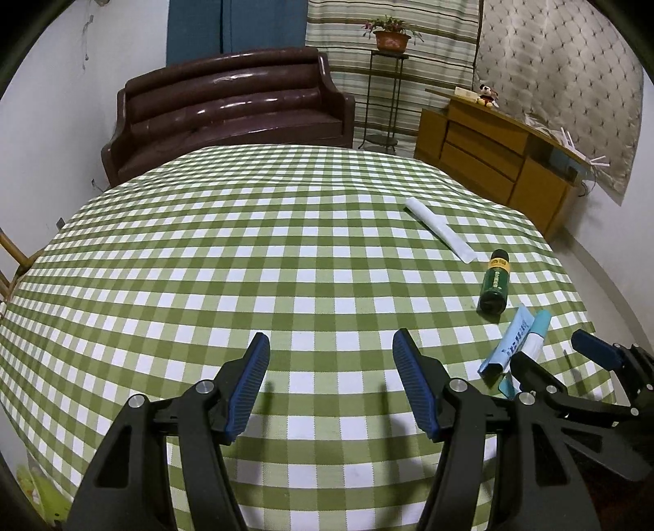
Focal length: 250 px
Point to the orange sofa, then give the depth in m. Orange sofa not visible
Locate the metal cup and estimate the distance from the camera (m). No metal cup in view
Quick one: depth of the brown sofa at x=229, y=102? I need it in m. A rough figure will do. Leave out the unit. 1.48
Can you estimate how far pixel x=202, y=212 is from the green-checked table at x=229, y=262? I need it in m. A rough figure will do. Leave out the unit. 0.10
Give a pixel on a wooden cabinet, and its distance along the optical axis in m. x=495, y=155, 1.20 meters
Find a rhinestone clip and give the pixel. No rhinestone clip visible
